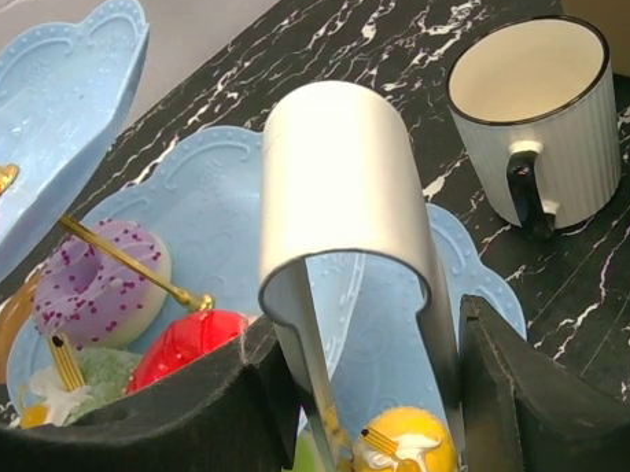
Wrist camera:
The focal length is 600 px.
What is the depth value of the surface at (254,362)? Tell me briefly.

The camera is 10.0 centimetres from the surface at (254,362).

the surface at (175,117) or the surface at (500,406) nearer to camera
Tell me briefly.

The closer one is the surface at (500,406).

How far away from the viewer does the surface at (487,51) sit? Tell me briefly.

It's about 32.7 centimetres away.

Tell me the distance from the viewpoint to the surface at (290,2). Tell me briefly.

Roughly 70.1 centimetres.

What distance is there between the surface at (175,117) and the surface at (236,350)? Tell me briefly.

Looks like 57.5 centimetres.

